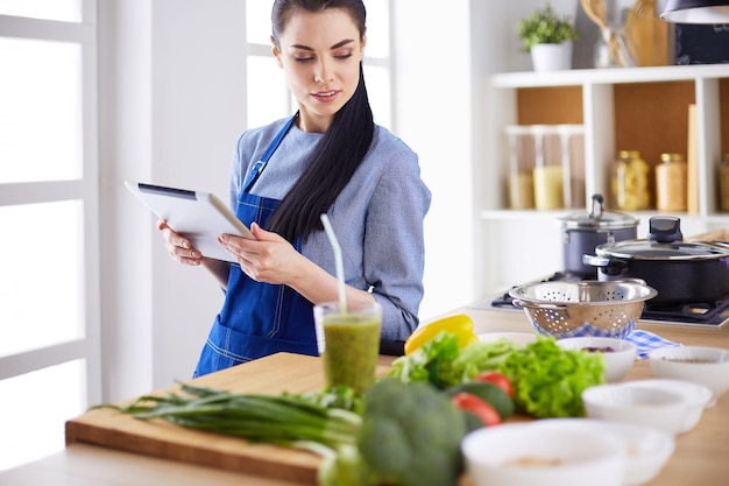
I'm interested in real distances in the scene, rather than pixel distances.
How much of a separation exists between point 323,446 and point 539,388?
0.35 metres

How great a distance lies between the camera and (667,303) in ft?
7.89

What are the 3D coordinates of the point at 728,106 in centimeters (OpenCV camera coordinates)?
(158, -59, 432)

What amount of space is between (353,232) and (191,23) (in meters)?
1.14

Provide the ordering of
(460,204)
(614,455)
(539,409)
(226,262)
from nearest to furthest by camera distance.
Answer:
(614,455) < (539,409) < (226,262) < (460,204)

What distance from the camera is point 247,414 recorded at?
135 centimetres

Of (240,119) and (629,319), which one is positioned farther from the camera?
(240,119)

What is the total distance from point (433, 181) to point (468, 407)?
3.35 metres

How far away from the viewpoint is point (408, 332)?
2152mm

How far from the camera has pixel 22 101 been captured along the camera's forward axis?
2711 mm

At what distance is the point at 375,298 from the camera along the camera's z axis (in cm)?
209

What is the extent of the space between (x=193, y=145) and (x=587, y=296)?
4.42 ft

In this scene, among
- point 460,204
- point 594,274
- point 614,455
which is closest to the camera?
point 614,455

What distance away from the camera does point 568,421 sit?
1242 millimetres

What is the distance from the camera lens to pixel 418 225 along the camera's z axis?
2145mm

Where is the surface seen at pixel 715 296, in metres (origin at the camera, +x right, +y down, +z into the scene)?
(0.84, 0.13, 2.39)

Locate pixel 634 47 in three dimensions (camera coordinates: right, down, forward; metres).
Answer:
(1.16, -0.84, 4.30)

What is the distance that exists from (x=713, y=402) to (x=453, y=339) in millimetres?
422

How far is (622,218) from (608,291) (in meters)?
0.84

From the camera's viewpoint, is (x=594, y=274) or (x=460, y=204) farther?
(x=460, y=204)

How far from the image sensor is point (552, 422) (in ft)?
4.06

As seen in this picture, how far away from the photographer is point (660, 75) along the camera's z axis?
13.7 feet

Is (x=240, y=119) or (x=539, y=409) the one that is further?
(x=240, y=119)
